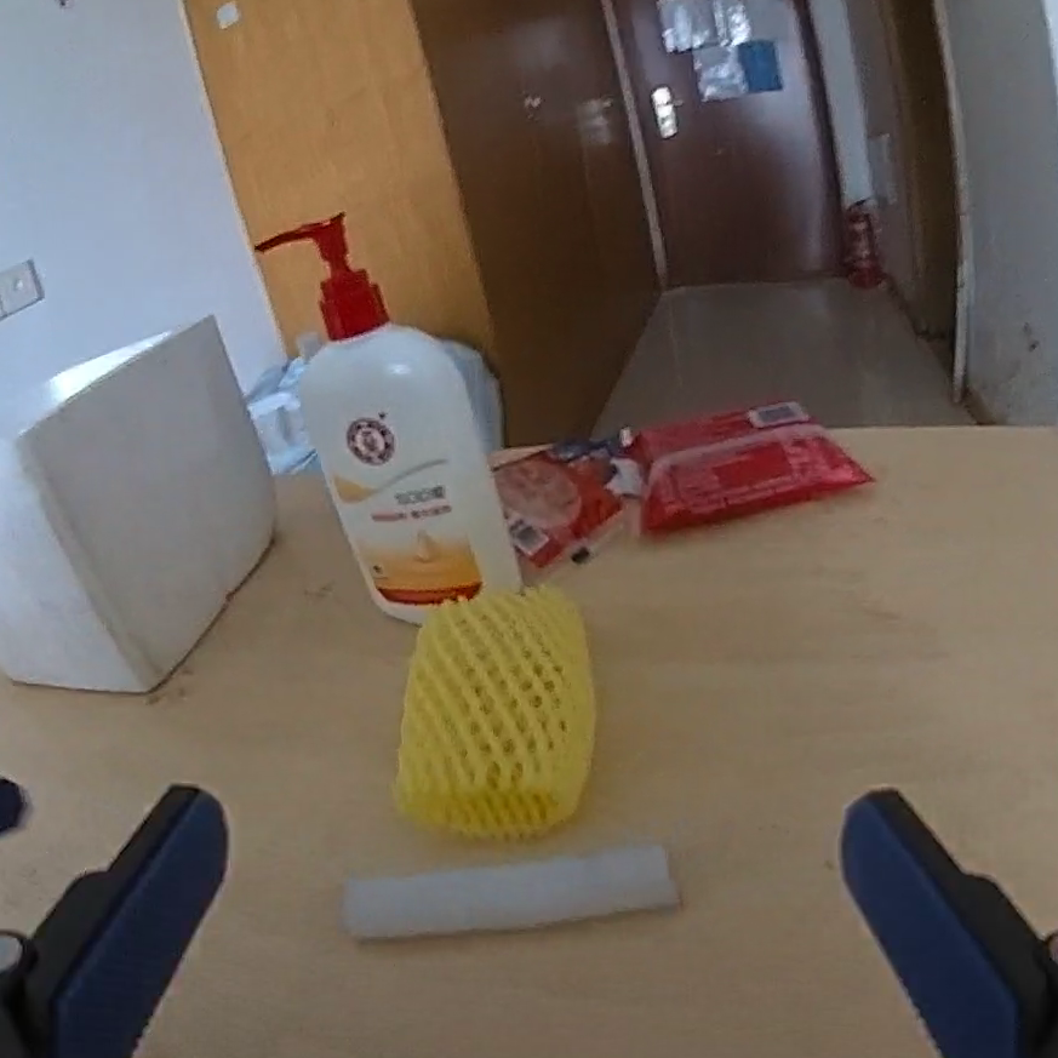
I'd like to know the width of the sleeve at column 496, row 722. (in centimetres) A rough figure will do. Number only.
7
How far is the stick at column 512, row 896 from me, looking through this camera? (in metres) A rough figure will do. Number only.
0.22
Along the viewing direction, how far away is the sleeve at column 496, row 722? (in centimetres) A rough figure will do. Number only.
26
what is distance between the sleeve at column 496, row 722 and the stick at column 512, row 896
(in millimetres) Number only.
62
